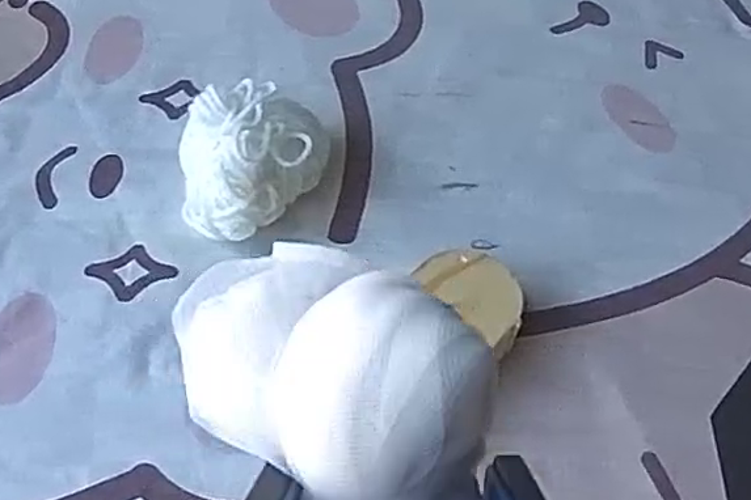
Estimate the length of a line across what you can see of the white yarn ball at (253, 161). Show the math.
Actual span: about 6.1 cm
Edges: (253, 81), (253, 233)
Span in pixels = 233 - 81 = 152 px
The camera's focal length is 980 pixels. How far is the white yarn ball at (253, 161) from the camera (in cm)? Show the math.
Distance = focal length * actual span / span in pixels = 980 * 6.1 / 152 = 39.3 cm
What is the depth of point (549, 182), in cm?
43.8
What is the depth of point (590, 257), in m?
0.413
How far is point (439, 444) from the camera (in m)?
0.127
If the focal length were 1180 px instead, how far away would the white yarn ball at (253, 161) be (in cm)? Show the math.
Distance = focal length * actual span / span in pixels = 1180 * 6.1 / 152 = 47.4 cm
